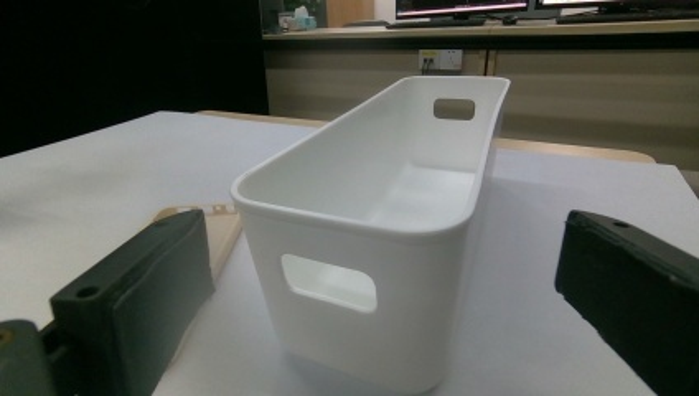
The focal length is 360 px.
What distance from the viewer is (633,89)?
1220mm

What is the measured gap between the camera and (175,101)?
1.65 m

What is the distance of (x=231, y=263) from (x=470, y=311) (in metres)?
0.17

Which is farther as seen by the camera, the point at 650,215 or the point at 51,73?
the point at 51,73

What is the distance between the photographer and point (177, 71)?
159.6cm

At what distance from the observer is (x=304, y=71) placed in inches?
67.99

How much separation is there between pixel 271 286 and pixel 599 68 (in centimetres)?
148.9

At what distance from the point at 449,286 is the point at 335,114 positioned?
1699 millimetres

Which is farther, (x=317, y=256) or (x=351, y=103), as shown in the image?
(x=351, y=103)

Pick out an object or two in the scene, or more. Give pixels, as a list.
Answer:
- bin (363, 279)

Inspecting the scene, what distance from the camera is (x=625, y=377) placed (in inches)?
6.80

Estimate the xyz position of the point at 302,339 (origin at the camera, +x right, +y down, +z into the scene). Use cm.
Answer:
(-2.3, 6.9, 17.4)

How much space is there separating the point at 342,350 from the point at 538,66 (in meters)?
1.46

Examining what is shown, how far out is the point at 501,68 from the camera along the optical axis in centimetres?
137.0

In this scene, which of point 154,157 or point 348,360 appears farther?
point 154,157

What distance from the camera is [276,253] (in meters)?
0.15

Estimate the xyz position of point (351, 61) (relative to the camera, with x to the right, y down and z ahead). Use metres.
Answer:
(0.014, -0.605, 1.602)

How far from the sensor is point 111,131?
59.5cm
